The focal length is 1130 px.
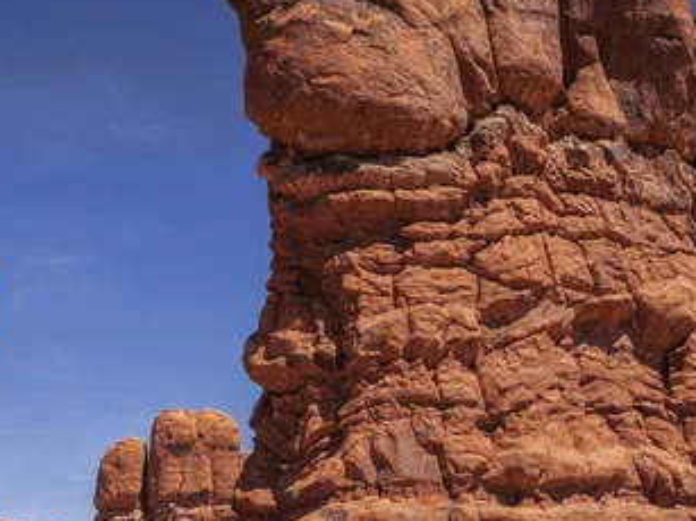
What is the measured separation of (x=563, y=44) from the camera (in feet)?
81.8

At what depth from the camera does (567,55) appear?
2489 cm

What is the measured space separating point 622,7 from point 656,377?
8517mm

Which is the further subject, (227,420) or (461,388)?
(227,420)

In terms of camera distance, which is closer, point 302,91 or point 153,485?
point 302,91

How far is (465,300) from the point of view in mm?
21176

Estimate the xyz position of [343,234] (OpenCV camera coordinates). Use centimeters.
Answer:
(-8, -50, 2166)

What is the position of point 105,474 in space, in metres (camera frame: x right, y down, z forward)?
(-12.14, 10.75, 57.39)

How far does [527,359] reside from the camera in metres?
21.2

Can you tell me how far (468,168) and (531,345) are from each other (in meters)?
3.63

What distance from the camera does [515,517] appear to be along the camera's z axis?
19388 mm

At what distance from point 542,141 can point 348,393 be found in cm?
683

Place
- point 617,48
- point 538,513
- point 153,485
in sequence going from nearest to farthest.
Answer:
1. point 538,513
2. point 617,48
3. point 153,485

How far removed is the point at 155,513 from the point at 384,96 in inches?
1489

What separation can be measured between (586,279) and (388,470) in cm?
581

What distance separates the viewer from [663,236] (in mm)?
24167

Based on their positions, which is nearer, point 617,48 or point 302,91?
point 302,91

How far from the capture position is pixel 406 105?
21154mm

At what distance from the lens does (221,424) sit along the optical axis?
5562cm

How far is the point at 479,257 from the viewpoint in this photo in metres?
21.6

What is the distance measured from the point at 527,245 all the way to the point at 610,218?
2.43 meters

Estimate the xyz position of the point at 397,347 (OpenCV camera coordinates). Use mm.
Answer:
(906, 1574, 20389)

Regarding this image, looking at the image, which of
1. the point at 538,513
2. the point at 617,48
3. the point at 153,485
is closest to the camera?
the point at 538,513
